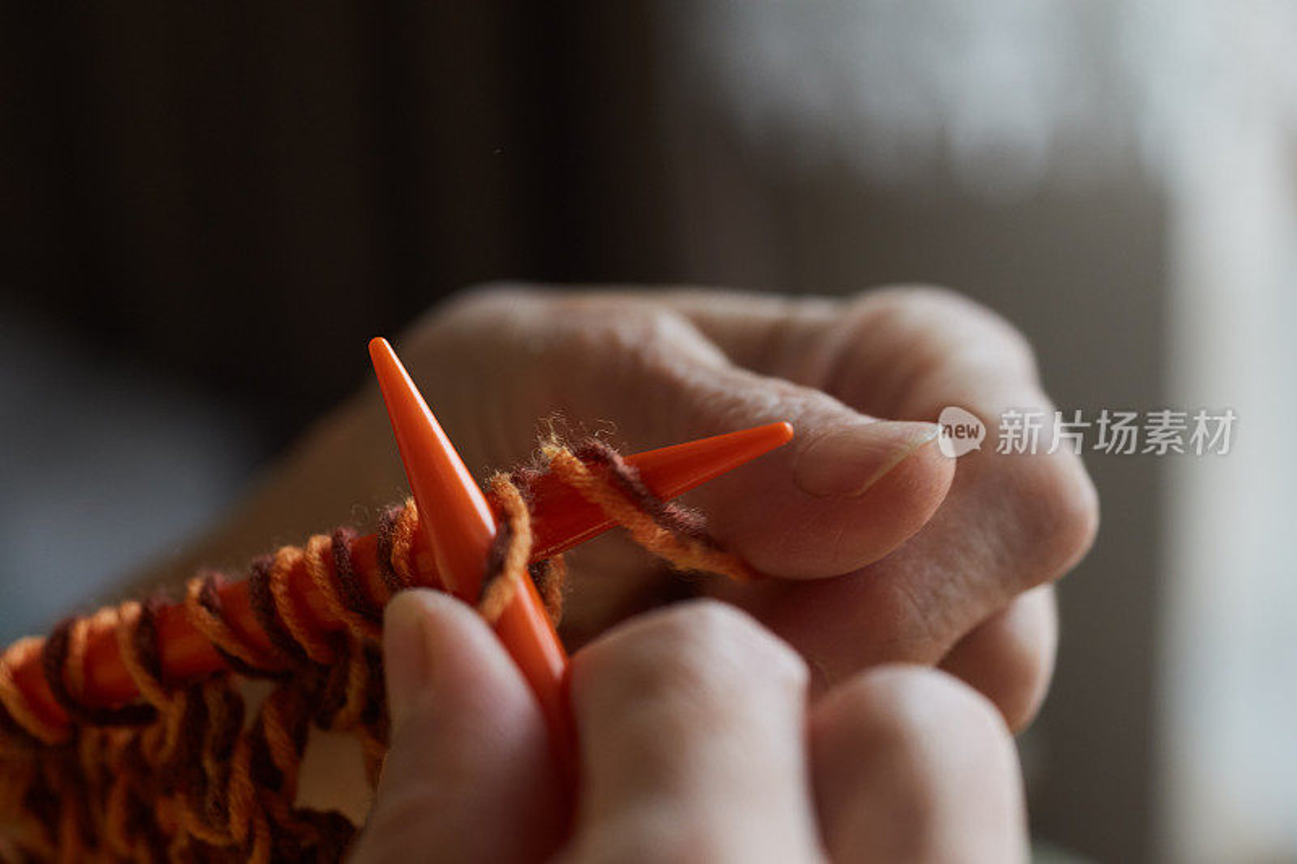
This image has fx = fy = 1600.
### Which object, point <286, 715> or point <485, 681>, has more distance to the camera? Reply in plain English.
When point <286, 715> and point <485, 681> are compared by camera distance, the farther is point <286, 715>.

### How far does the orange knitting needle at <470, 537> lie from the point of view of this shot? Reply in plain English.
From where the picture was taken, the orange knitting needle at <470, 537> is about 167 millimetres away.

### Given 100 millimetres, is point <352, 607> nearer the camera than that?
no

### So how far is the orange knitting needle at <470, 537> from point <485, 681>? Reply in plain English.
A string stretched from the orange knitting needle at <470, 537> to point <485, 681> would measure 20 millimetres.

### Tell me the distance from the viewpoint to point <916, 628>. Reply in plain English.
Relative to the camera, point <916, 628> sits at a depth of 196 millimetres.

### Give me the direct distance from point <286, 715> to point <916, 628>. Reply in plain English.
Straight-line distance, point <286, 715> to point <916, 628>: 77 millimetres.

